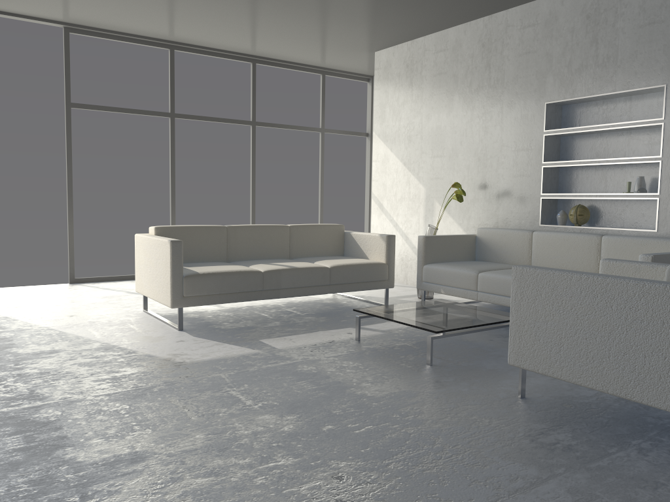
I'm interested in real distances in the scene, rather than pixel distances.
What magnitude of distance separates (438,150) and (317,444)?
410cm

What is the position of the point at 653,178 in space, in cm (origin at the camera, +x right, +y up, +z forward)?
(229, 52, 417)

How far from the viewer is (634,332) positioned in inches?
81.3

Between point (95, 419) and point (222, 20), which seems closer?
point (95, 419)

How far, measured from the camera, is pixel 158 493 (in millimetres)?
1684

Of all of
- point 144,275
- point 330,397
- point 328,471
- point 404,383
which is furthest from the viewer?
point 144,275

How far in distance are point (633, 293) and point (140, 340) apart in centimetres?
269

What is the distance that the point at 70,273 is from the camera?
5726 mm

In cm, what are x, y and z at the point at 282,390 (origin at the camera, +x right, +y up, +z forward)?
(-24, -63, 262)

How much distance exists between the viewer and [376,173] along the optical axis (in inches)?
253

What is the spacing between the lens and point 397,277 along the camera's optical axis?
6192 mm

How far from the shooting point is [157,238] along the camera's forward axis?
3.91m

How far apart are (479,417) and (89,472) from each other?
4.74 ft

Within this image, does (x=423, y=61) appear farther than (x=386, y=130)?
No

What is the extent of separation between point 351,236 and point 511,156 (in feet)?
5.02

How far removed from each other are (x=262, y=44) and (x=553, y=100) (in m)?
3.10

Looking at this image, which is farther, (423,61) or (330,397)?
(423,61)

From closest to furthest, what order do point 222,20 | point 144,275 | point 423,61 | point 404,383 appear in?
point 404,383
point 144,275
point 222,20
point 423,61

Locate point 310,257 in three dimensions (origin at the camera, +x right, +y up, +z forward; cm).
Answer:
(-21, -6, 489)

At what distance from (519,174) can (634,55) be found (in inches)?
48.0

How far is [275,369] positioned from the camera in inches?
116

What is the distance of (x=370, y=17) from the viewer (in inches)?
204

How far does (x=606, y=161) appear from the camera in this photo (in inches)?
167
